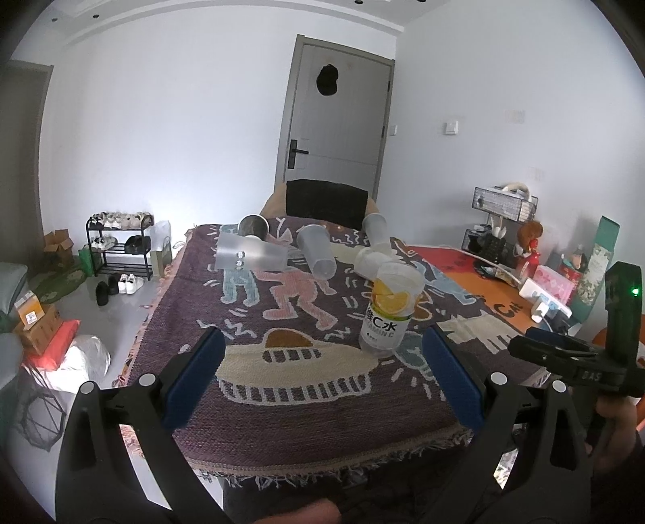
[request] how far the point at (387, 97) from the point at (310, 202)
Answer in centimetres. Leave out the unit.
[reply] 161.6
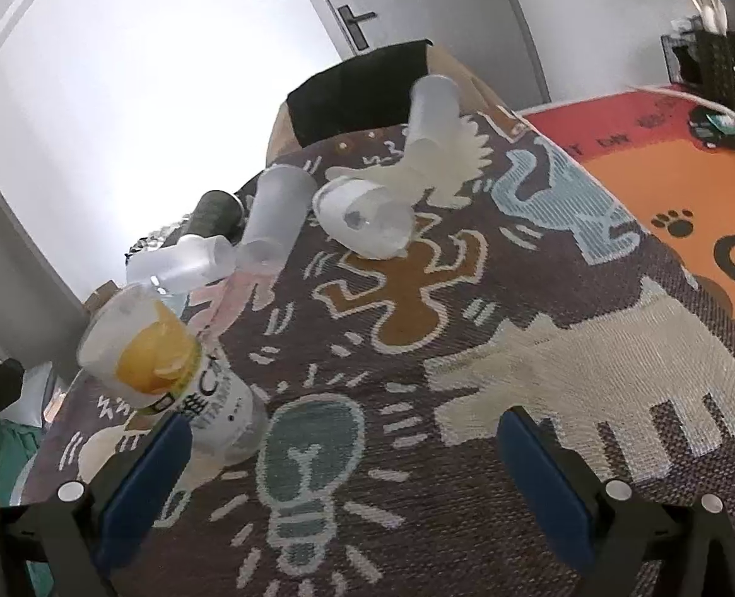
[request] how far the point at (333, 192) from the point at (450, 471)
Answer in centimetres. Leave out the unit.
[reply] 28.4
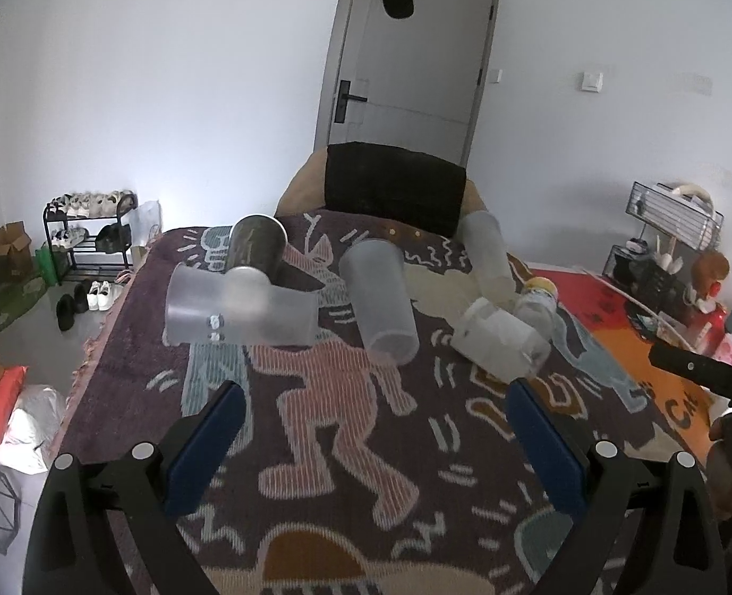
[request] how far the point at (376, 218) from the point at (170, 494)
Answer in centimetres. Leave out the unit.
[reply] 56.2
